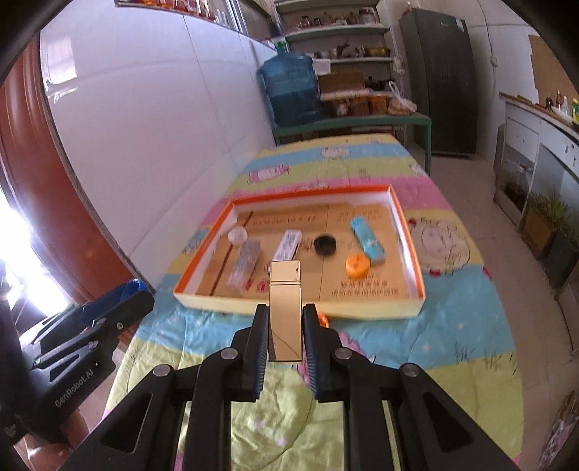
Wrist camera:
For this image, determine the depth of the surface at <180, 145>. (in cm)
39.4 centimeters
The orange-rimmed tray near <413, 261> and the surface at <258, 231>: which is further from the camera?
The surface at <258, 231>
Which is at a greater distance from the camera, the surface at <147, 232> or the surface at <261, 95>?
The surface at <261, 95>
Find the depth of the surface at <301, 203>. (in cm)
39.5 centimeters
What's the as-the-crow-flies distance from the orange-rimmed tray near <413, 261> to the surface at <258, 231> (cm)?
24.6 centimeters
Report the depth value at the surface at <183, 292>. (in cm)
28.3 centimeters
